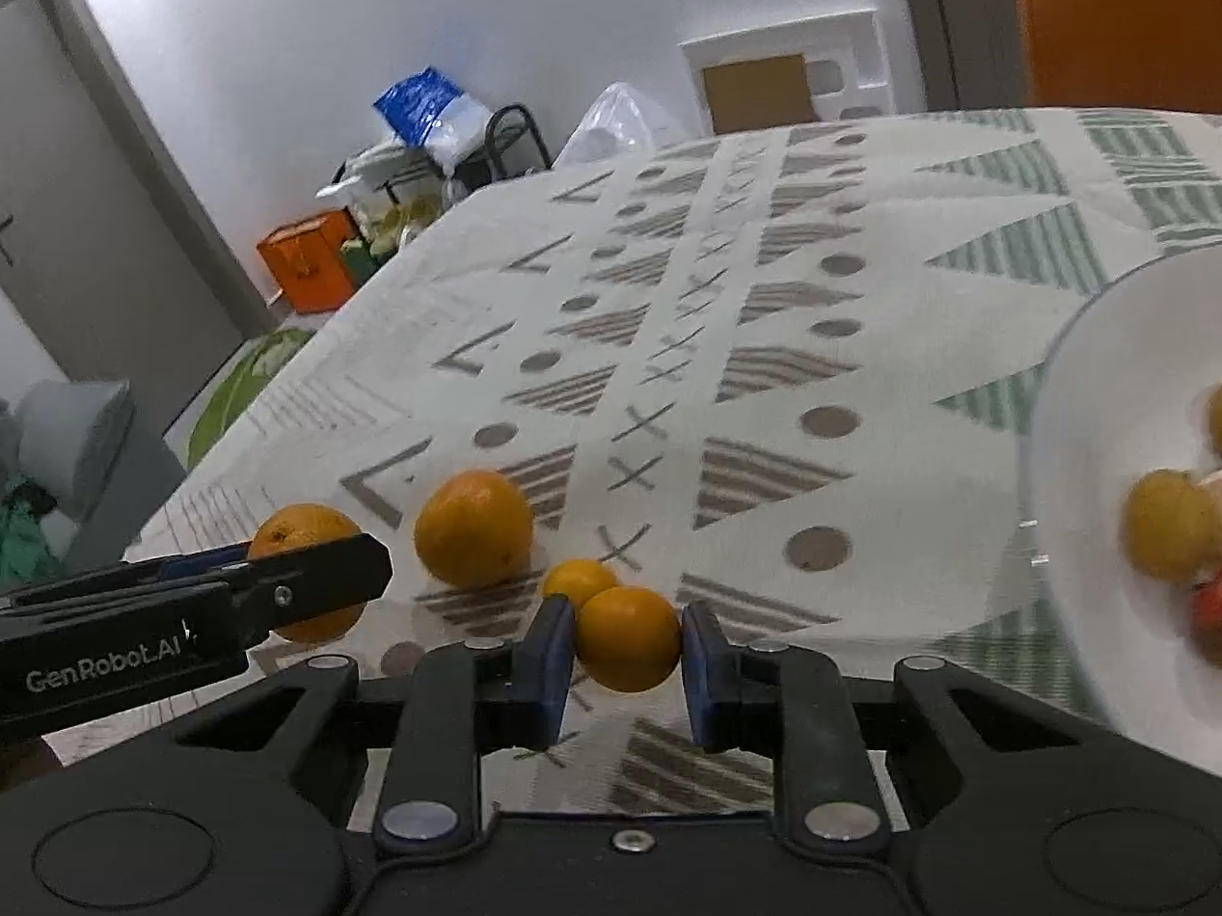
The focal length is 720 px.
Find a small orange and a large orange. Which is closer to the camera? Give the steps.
Small orange: at (625, 629), depth ≈ 12.7 cm
Large orange: at (475, 525), depth ≈ 21.5 cm
Compare the depths: 12.7 < 21.5
Closer to the camera: small orange
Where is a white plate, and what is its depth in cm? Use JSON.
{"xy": [1151, 341], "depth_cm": 16.7}
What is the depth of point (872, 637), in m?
0.171
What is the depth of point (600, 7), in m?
1.488
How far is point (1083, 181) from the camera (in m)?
0.270
